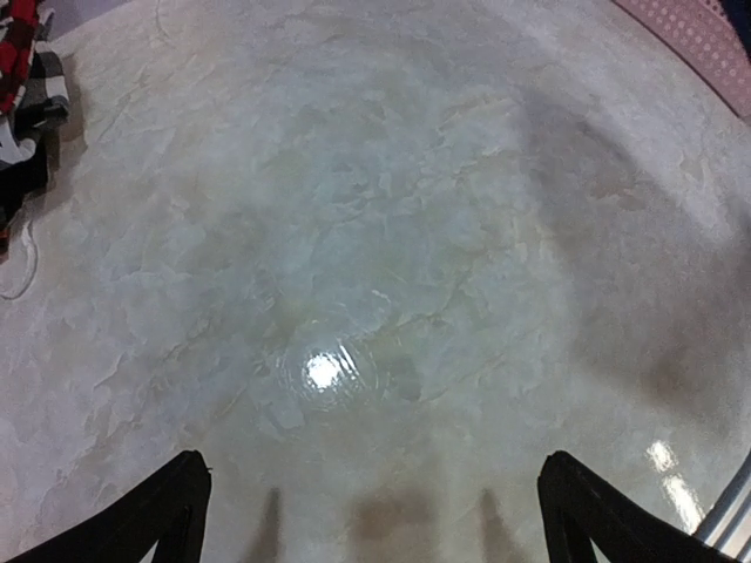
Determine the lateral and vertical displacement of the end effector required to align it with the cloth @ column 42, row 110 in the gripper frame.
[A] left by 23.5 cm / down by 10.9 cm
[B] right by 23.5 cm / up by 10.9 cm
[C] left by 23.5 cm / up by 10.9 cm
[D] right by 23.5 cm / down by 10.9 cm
C
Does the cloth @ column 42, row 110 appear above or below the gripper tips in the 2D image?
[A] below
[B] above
B
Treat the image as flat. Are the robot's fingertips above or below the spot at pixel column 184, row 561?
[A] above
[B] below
A
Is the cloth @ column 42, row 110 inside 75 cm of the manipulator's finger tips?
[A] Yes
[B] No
A
